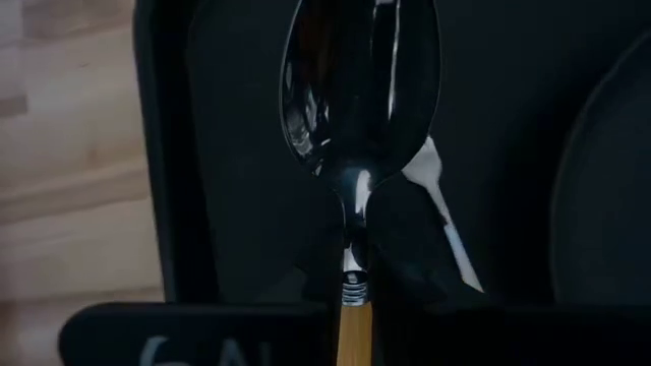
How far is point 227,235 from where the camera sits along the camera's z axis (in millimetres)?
181

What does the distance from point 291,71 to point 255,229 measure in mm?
98

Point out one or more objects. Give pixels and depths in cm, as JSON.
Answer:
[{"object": "spoon", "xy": [360, 92], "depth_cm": 10.7}]

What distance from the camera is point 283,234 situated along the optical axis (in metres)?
0.179

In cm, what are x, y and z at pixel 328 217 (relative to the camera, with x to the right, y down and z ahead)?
(0.0, 1.7, 17.8)

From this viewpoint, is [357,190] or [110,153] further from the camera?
[110,153]

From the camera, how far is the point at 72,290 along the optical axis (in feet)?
0.615

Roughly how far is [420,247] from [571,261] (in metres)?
0.075

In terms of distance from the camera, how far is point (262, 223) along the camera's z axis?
18.0 centimetres

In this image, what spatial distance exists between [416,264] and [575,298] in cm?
13.9

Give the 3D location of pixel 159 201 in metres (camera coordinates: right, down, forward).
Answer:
(-0.086, 0.008, 0.168)

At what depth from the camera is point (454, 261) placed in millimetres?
171

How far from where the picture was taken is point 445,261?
172 mm

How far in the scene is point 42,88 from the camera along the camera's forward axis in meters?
0.192

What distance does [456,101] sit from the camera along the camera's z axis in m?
0.173

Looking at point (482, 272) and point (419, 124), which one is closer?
point (419, 124)

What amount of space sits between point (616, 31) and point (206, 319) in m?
0.232
